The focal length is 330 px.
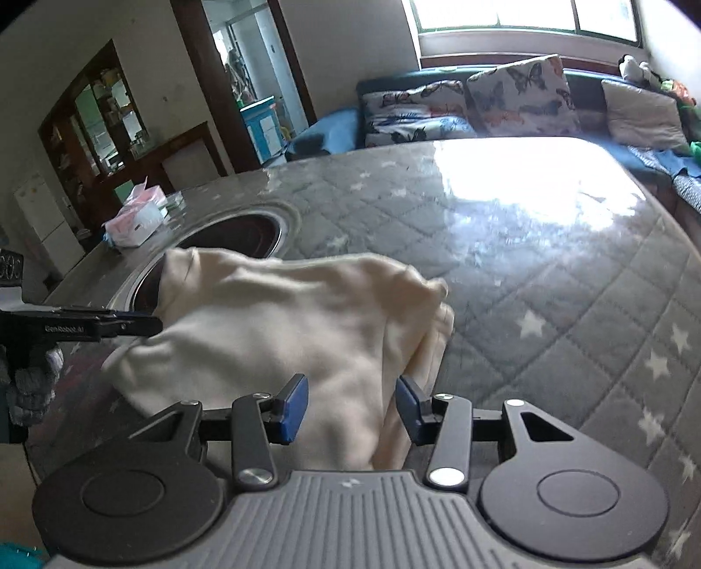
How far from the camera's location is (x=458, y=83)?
145.6 cm

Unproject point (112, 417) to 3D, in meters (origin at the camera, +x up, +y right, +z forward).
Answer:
(-0.104, -0.218, 0.228)

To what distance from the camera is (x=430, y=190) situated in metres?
0.380

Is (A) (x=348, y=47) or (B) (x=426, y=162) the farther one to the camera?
(A) (x=348, y=47)

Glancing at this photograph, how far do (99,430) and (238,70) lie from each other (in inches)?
164.22

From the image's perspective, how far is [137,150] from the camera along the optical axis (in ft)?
6.776

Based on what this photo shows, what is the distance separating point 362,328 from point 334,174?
0.372 m

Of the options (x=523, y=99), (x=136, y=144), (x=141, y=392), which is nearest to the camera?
(x=141, y=392)

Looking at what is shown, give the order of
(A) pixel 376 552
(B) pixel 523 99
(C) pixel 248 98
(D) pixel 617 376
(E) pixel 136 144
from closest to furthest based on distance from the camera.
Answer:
(A) pixel 376 552 < (D) pixel 617 376 < (B) pixel 523 99 < (E) pixel 136 144 < (C) pixel 248 98

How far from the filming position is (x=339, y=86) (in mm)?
1777

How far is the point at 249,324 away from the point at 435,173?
33.1 cm

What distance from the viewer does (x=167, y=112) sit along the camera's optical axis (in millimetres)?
2111

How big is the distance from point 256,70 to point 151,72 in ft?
6.074

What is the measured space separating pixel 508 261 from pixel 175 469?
0.271 meters

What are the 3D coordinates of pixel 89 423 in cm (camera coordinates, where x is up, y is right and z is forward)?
(-11.7, -25.6, 22.8)

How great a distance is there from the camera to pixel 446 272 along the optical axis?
0.262 metres

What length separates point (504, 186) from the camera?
0.350 m

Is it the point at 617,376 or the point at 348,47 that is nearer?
the point at 617,376

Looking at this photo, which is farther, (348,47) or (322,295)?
(348,47)

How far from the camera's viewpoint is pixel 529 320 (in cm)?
20.4

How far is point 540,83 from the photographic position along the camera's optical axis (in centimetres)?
123.7

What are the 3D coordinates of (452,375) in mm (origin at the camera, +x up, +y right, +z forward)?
(-44, 64, 192)

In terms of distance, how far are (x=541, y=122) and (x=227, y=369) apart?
1884 mm
